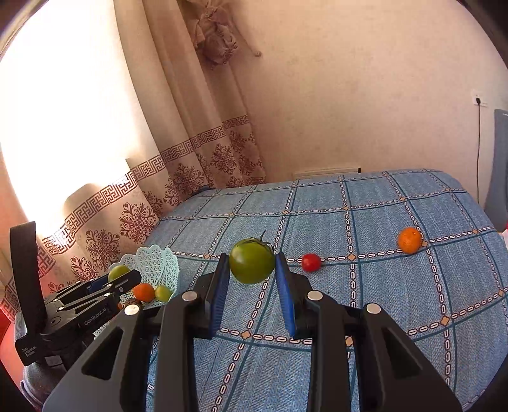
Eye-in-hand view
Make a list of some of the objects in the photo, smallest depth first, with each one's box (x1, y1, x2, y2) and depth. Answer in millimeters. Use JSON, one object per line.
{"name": "orange fruit", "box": [398, 227, 422, 254], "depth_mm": 203}
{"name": "red tomato", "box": [301, 253, 321, 272], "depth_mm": 258}
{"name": "white lace basket", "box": [94, 245, 179, 336], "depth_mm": 334}
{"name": "patterned beige curtain", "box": [38, 0, 265, 295], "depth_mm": 710}

